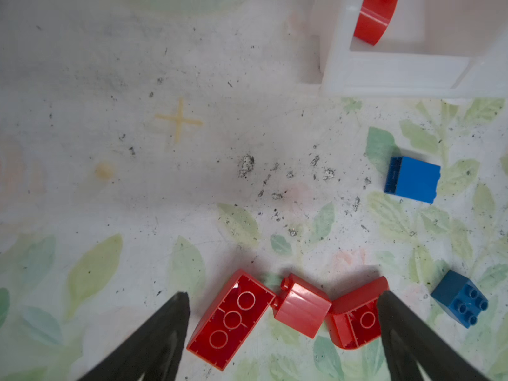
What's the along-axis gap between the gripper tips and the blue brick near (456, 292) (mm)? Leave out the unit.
66
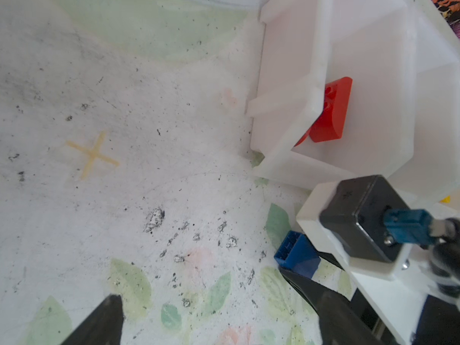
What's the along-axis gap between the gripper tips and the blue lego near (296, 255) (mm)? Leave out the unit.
110
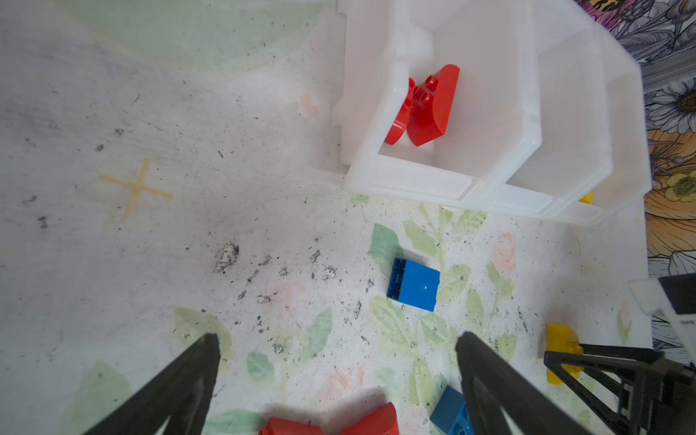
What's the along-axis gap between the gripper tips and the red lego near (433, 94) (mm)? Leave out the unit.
150
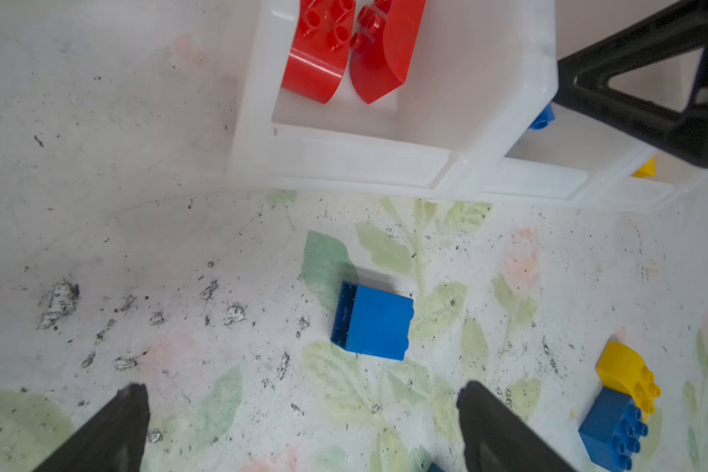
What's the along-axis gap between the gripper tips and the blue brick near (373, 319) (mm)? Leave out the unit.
69
